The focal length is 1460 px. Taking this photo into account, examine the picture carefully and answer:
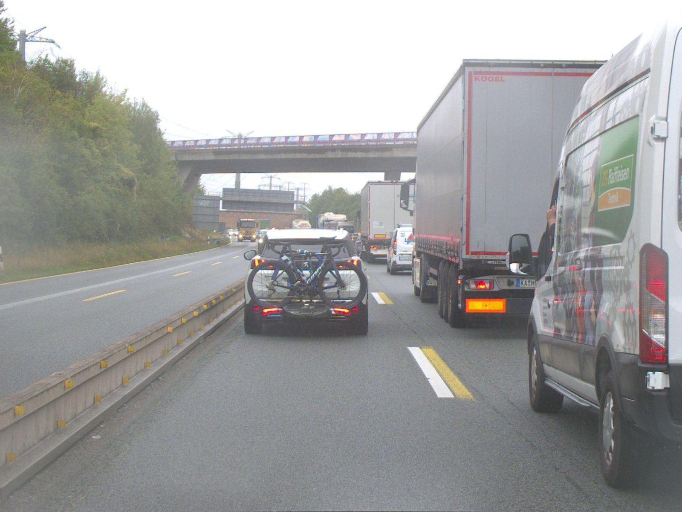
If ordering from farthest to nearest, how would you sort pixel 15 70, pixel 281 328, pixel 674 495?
pixel 15 70 > pixel 281 328 > pixel 674 495

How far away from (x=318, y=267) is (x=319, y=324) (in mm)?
798

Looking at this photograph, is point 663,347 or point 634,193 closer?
point 663,347

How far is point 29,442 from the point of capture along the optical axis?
8470 mm

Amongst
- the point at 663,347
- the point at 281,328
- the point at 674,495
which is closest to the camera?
the point at 663,347

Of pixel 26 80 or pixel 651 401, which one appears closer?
pixel 651 401

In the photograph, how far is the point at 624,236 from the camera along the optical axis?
8.59 m

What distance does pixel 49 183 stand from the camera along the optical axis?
6327cm

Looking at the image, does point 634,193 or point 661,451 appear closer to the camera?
point 661,451

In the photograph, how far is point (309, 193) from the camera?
20.1 m

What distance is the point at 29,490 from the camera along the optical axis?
838 cm

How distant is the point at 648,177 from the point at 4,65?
70433 mm

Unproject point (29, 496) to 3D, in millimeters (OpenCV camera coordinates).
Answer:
(-1760, 1350, 8267)

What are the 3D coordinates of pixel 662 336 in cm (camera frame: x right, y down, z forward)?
(168, 42, 760)

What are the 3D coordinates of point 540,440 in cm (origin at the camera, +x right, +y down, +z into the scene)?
(149, 137, 1090)

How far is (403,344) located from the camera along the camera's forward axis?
20080 mm

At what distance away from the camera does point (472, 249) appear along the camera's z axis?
20706 millimetres

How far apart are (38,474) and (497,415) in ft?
16.7

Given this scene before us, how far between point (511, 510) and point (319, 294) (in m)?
11.8

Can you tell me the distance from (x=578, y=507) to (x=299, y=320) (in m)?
12.2

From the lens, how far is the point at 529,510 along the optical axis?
816cm

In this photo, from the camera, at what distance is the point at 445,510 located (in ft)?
26.8

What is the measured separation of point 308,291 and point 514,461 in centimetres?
1031
